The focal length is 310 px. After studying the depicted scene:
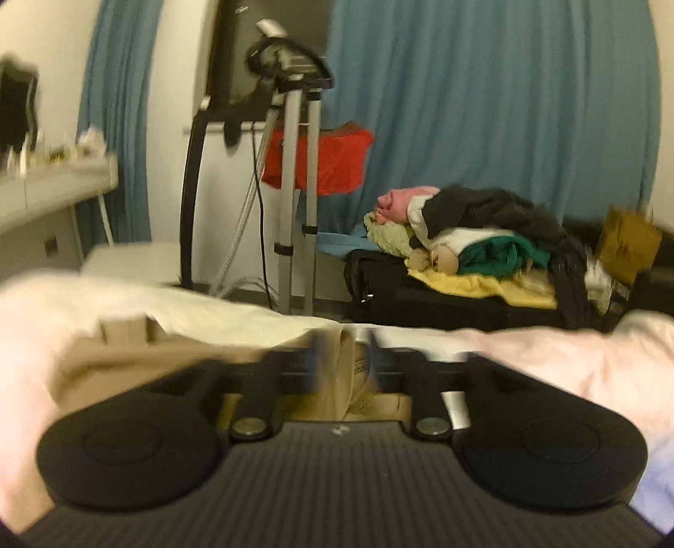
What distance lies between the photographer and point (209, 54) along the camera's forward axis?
119.9 cm

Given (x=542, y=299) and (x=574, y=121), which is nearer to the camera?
(x=542, y=299)

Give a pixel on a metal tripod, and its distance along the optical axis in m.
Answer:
[288, 202], 0.770 m

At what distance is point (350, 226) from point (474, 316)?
2.096 ft

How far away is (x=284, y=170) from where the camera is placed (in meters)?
0.737

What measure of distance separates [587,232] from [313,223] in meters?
1.357

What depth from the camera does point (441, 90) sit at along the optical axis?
1.105 meters

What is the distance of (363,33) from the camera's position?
1.010m

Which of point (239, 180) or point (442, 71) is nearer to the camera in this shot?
point (442, 71)

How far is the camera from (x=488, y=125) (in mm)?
1127

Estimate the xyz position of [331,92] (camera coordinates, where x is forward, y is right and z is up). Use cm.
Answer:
(108.3, -4.2, 65.8)

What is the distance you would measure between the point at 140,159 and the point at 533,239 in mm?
1754

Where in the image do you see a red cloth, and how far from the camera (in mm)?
(333,165), 895 mm

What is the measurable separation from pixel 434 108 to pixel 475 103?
0.185 metres

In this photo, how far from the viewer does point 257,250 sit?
1.434m

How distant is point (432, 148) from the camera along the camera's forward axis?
1.189 meters

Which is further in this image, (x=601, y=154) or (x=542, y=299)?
(x=601, y=154)

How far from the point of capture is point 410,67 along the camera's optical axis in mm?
1068

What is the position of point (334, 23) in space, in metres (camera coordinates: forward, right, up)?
(0.953, -0.032, 0.926)
